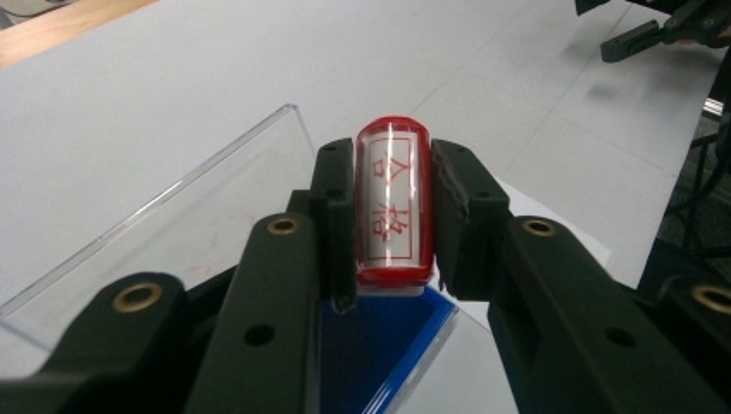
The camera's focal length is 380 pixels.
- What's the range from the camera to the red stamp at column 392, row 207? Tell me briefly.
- The camera is 10.3 cm from the red stamp at column 392, row 207.
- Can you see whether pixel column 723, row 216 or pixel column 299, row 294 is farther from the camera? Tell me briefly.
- It's pixel column 723, row 216.
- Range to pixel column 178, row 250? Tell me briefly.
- Roughly 23.5 cm.
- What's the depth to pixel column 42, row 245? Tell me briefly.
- It's roughly 23.2 cm from the lens.
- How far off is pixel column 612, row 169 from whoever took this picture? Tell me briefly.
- Depth: 29.4 cm.
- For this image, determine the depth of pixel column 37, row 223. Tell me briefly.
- Approximately 24.1 cm.
